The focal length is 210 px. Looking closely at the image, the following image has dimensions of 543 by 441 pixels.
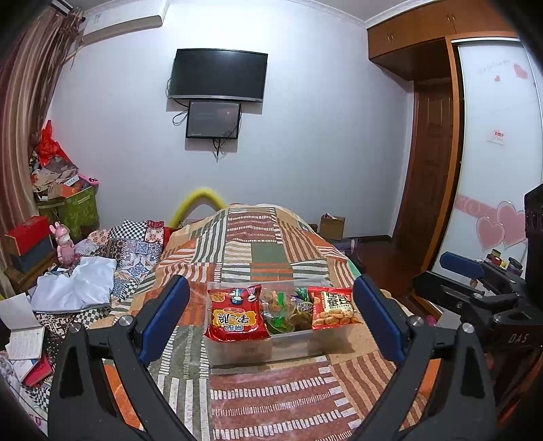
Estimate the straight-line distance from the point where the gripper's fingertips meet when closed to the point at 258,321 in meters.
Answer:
0.18

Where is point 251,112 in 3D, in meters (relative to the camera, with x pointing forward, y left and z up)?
(1.485, 0.165, 0.837)

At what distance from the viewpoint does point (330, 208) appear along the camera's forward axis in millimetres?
1974

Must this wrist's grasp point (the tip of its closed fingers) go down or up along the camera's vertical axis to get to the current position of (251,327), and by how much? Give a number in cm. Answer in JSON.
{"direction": "down", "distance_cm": 11.5}

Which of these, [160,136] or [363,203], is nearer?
[160,136]

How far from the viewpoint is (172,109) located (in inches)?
51.69

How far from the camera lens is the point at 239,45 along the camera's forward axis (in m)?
1.25

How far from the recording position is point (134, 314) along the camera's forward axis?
0.34m

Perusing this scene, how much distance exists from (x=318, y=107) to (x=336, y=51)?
668mm

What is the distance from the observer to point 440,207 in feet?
5.02

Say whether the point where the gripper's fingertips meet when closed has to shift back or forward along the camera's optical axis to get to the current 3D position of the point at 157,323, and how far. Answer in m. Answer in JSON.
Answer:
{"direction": "back", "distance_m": 0.057}

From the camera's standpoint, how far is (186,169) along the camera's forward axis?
1.51 m

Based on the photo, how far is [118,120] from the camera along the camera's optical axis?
120.1cm

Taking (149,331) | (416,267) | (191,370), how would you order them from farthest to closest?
1. (416,267)
2. (191,370)
3. (149,331)

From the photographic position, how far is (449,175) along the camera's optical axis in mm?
959

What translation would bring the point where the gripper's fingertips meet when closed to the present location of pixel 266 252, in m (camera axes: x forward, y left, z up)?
(0.530, 0.017, -0.071)

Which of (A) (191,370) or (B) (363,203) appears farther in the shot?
(B) (363,203)

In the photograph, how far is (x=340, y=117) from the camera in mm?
1678

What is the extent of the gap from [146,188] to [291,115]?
4.380ft

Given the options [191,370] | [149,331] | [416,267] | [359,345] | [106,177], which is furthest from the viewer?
[416,267]

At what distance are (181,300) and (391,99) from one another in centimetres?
251.1

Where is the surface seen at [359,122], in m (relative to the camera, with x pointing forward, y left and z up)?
(1.735, -0.838, 0.933)

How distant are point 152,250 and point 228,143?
100.3 cm

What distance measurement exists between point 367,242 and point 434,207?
35.74 inches

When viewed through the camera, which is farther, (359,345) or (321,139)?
(321,139)

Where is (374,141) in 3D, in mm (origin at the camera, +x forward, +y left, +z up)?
(1844, -1043, 793)

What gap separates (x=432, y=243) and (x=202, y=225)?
144.2cm
